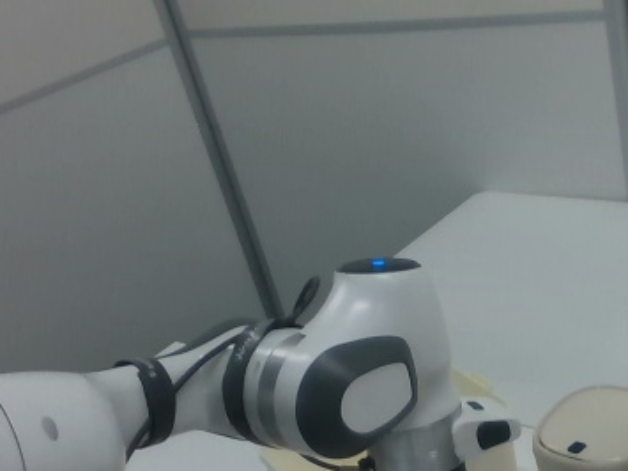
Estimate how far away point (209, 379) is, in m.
0.836
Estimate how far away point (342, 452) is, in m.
0.800
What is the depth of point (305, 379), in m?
0.773
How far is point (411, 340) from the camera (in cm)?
83.6
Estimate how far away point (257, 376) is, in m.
0.802
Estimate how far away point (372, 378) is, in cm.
79.2
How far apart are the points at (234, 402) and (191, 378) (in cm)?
4.0
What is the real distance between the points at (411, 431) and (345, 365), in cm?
10.7
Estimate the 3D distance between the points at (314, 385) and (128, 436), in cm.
14.2
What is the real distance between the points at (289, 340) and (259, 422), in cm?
6.5
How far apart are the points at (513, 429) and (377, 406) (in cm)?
15.7
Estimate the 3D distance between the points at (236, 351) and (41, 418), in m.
0.229
